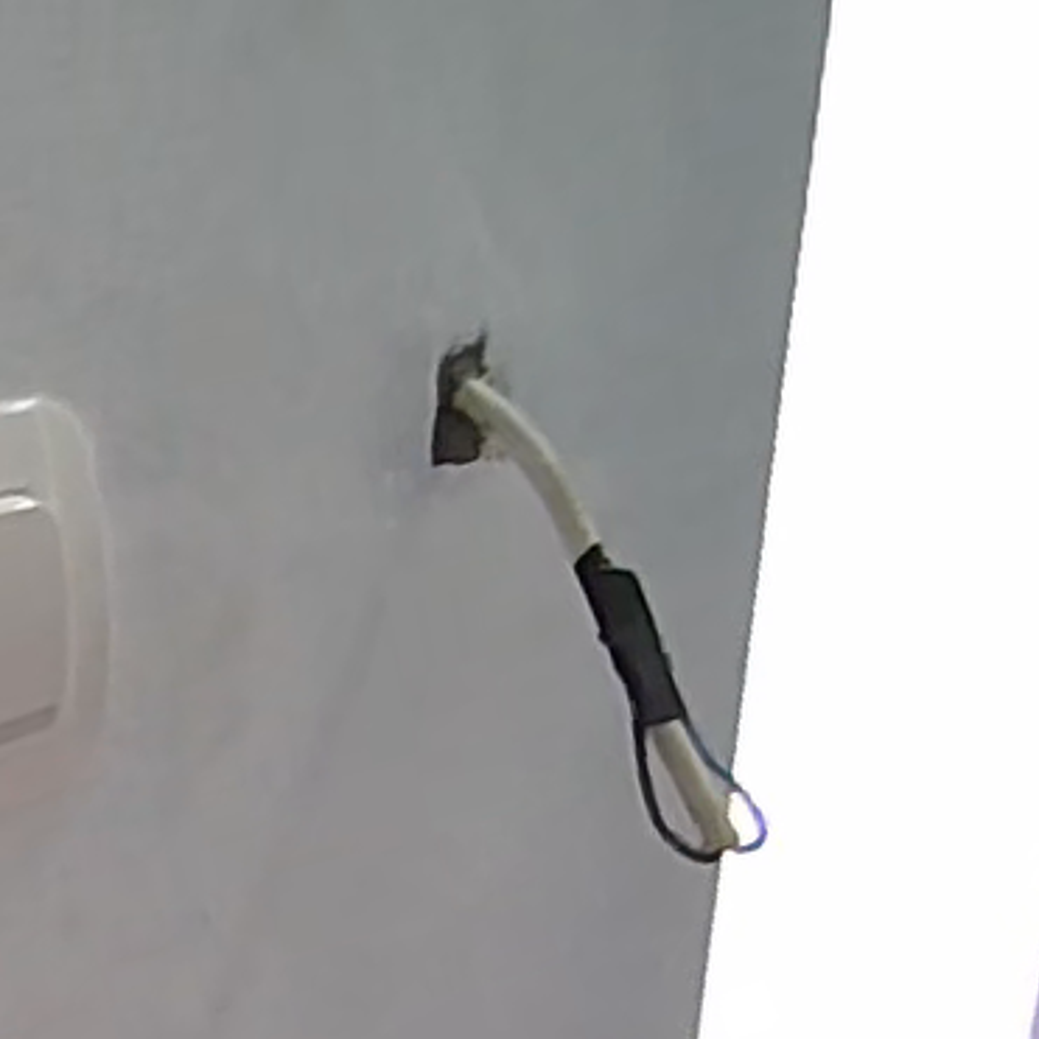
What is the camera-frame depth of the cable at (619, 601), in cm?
42.1
